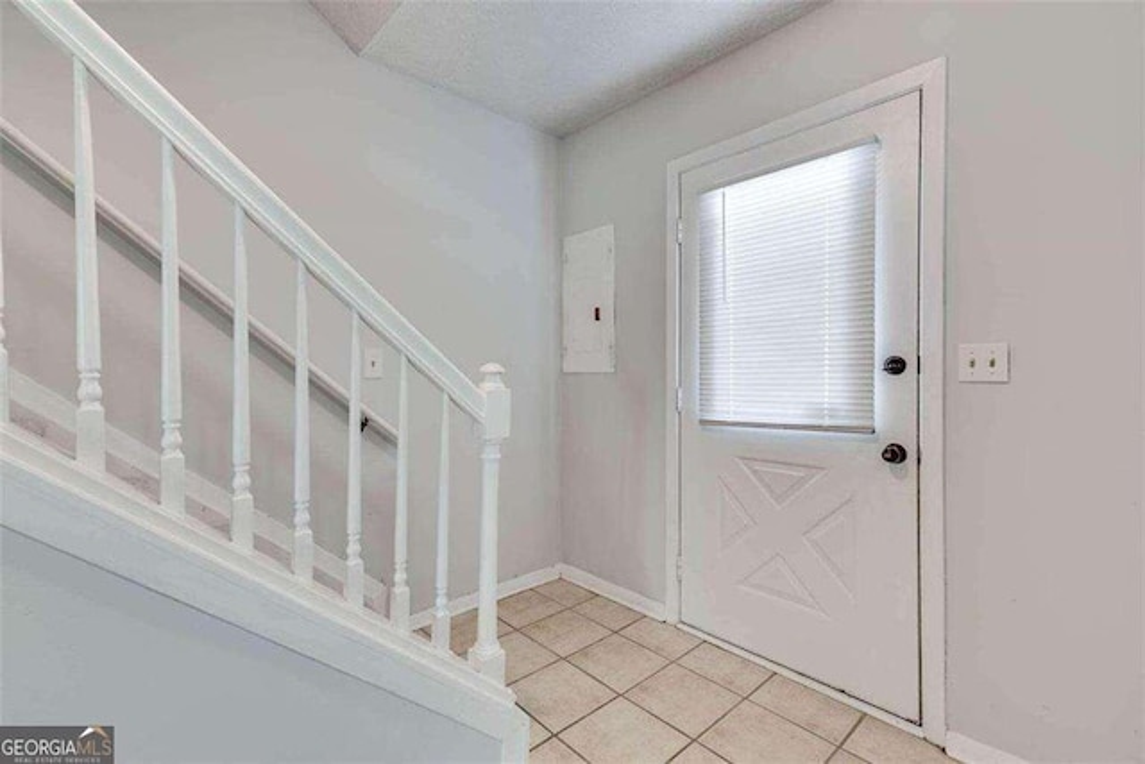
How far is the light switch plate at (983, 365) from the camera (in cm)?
140.7
